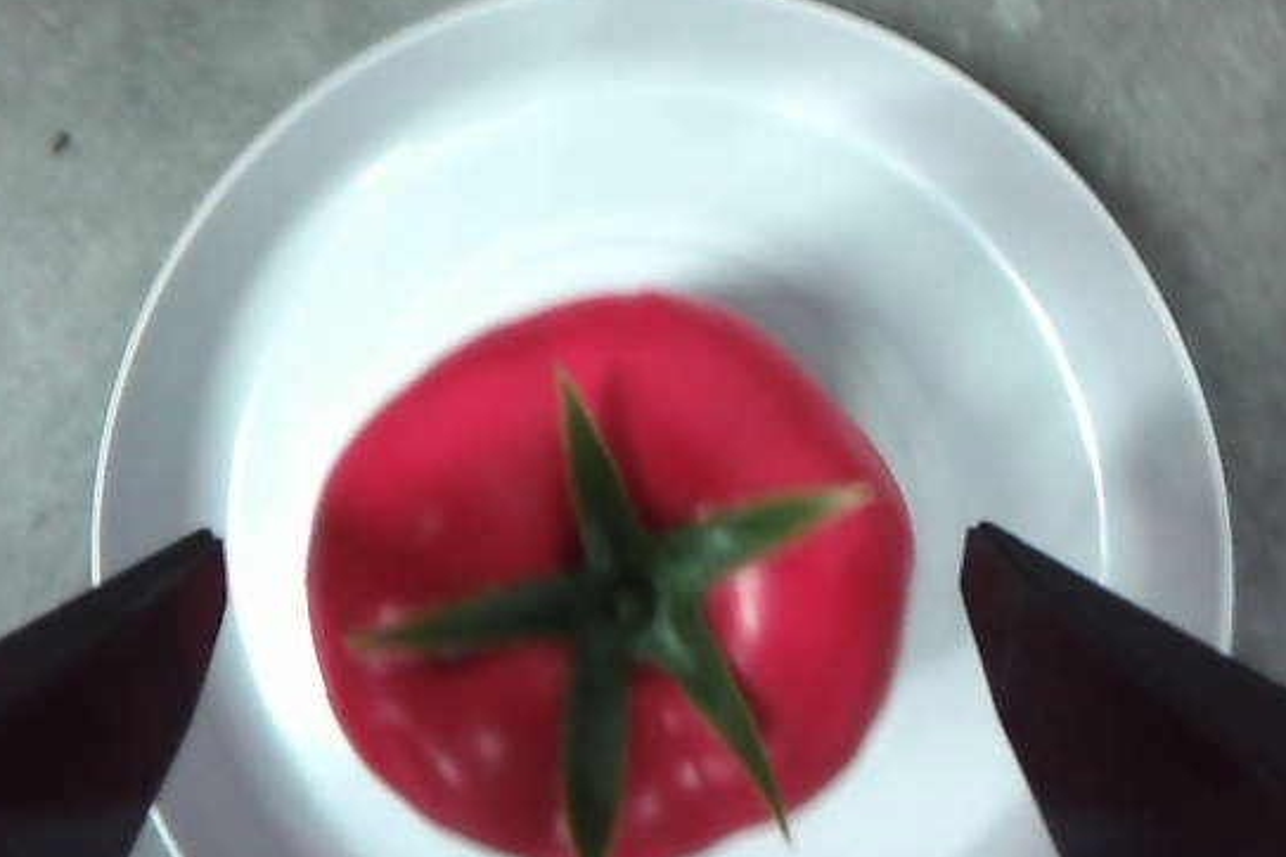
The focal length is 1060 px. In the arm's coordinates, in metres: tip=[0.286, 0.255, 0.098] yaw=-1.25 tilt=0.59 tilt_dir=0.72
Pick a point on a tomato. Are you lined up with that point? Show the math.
Tomato: at (612, 675)
Going straight down, the gripper lands at: (607, 559)
Error right in the picture: about 0.000 m
Error up in the picture: about -0.014 m
Picture right, in the arm's axes = (cos(yaw), sin(yaw)) = (cos(-1.25), sin(-1.25)) = (0.315, -0.949)
Picture up, in the arm's axes = (-sin(yaw), cos(yaw)) = (0.949, 0.315)
Move = error right * picture right + error up * picture up = 0.000 * (0.315, -0.949) + (-0.014) * (0.949, 0.315) = (-0.013, -0.004) m
Target = tip + move = (0.286, 0.255) + (-0.013, -0.004) = (0.273, 0.251) m
Distance to move = sqrt((-0.013)^2 + (-0.004)^2) = 0.014 m
Lined up (within 0.02 m)? 0.014 < 0.02, so yes
